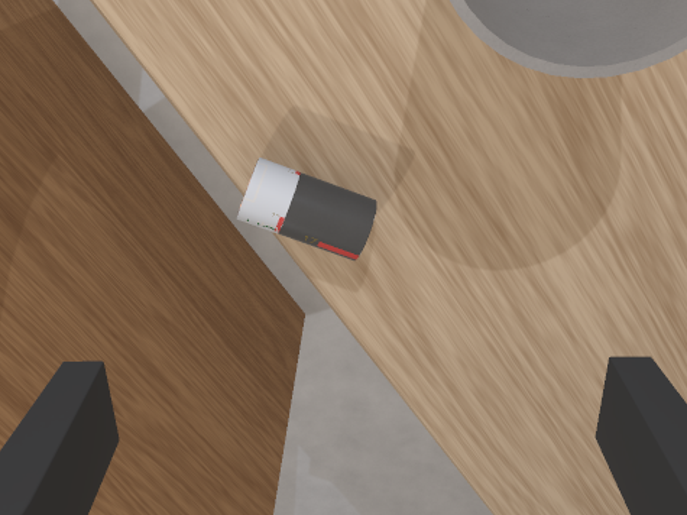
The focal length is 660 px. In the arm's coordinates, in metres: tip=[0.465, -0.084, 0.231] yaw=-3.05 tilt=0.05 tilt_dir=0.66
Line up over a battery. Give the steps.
Battery: at (307, 210)
Where the gripper would land: (365, 119)
Offset right in the image ≈ -0.022 m
Offset up in the image ≈ -0.028 m
Image right, in the arm's axes = (cos(yaw), sin(yaw)) = (cos(-3.05), sin(-3.05)) = (-0.996, -0.091)
Image up, in the arm's axes = (-sin(yaw), cos(yaw)) = (0.091, -0.996)
Move = offset right × image right + offset up × image up = -0.022 × (-0.996, -0.091) + (-0.028) × (0.091, -0.996) = (0.019, 0.030) m
Target = tip + move = (0.465, -0.084) + (0.019, 0.030) = (0.484, -0.054) m
Length of the move = √(0.019² + 0.030²) = 0.036 m
Lined up already (within 0.02 m)? 0.036 ≥ 0.02, so no
